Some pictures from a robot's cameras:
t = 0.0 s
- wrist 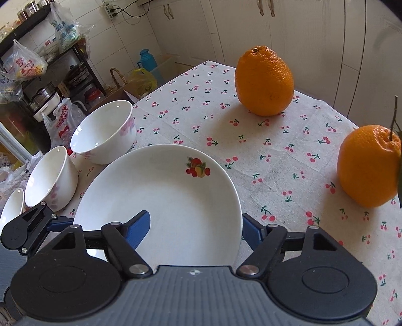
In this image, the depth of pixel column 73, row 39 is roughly 28.8 inches.
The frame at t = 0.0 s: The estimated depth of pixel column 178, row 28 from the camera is 44.1 inches.
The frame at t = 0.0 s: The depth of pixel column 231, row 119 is 9.8 inches.
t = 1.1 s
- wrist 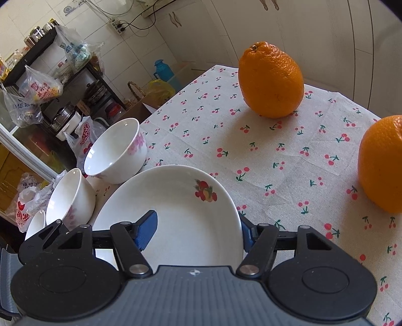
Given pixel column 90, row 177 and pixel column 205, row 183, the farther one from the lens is pixel column 90, row 177.
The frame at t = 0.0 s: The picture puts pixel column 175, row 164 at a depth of 8.0 inches.
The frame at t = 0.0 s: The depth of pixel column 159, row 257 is 6.6 inches.
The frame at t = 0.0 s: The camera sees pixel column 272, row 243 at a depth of 2.9 inches.
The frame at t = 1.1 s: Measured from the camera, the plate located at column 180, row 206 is 6.5 inches away.
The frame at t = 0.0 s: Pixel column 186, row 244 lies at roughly 6.7 inches from the camera.
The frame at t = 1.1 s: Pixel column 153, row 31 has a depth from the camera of 52.5 inches.
